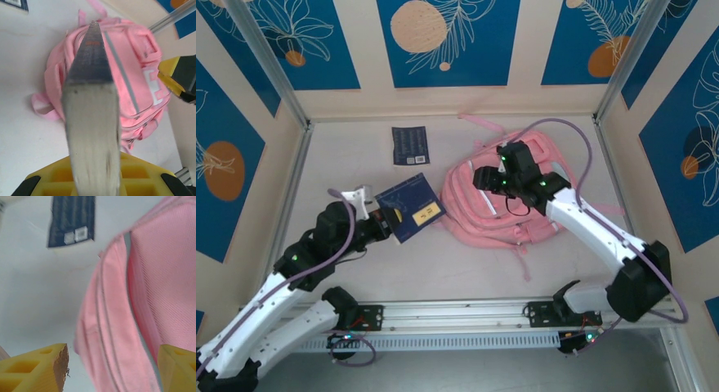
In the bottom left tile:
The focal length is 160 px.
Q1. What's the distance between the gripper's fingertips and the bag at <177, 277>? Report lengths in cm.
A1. 10.2 cm.

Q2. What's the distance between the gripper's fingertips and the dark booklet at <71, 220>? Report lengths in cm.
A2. 40.5 cm.

